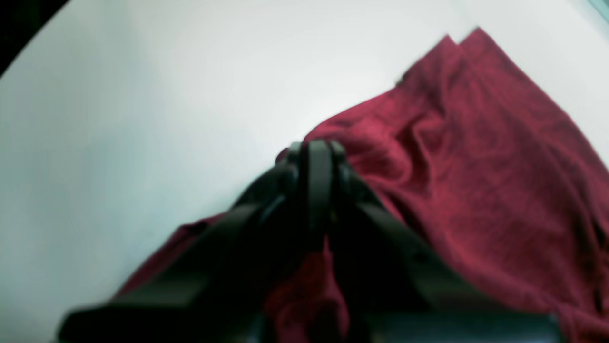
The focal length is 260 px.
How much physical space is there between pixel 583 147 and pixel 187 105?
12.23 inches

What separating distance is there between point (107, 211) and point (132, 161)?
0.032 meters

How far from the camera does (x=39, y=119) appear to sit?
0.508ft

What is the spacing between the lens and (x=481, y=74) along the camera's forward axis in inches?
8.85

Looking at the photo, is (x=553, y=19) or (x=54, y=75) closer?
(x=54, y=75)

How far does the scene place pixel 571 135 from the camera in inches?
8.29

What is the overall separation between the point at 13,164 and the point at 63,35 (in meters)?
0.094

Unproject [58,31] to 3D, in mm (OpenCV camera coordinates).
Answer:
(-174, -98, 175)

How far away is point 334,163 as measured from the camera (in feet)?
0.346

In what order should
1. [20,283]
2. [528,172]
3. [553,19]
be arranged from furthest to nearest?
1. [553,19]
2. [528,172]
3. [20,283]

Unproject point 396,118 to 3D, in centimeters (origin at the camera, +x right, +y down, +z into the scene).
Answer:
(6.4, -4.1, 19.2)

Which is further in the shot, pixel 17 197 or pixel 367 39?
pixel 367 39

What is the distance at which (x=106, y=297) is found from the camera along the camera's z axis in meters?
0.136

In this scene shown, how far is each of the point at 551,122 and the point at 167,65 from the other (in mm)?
305

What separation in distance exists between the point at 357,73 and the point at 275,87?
0.067 meters

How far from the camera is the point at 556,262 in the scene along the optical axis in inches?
6.90

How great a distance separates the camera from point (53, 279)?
134mm

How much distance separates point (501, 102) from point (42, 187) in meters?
0.323

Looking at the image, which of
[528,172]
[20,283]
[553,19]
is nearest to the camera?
[20,283]

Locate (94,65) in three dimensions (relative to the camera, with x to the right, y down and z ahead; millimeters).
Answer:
(-144, -73, 171)

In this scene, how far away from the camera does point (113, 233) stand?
145mm

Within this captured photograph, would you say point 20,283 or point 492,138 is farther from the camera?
point 492,138

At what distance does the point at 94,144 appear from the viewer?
0.156 metres
